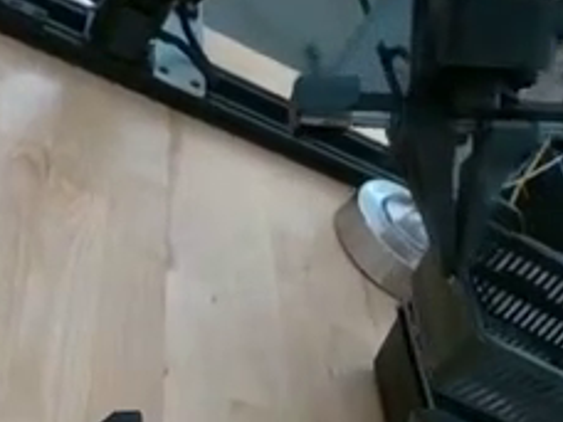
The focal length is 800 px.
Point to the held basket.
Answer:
(554, 351)

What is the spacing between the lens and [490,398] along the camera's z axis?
41.2 cm

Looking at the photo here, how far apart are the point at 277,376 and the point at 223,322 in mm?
52

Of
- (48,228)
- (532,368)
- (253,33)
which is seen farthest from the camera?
(253,33)

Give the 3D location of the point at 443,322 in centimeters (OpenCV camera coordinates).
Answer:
(8.3, 5.8, 42.2)

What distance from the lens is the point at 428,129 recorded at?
42.2 cm

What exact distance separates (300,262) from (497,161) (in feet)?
0.805

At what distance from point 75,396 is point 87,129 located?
256 mm

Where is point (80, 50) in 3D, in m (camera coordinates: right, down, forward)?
(-0.169, -0.133, 0.673)

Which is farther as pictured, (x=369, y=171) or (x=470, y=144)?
(x=369, y=171)

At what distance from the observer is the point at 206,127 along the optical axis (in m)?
0.723

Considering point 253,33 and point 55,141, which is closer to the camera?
point 55,141

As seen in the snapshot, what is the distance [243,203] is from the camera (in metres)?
0.664

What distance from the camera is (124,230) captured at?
556 millimetres

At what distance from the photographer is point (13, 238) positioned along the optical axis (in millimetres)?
490

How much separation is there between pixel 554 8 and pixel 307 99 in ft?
0.389

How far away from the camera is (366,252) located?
2.234 feet

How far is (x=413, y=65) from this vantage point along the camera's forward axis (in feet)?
1.431
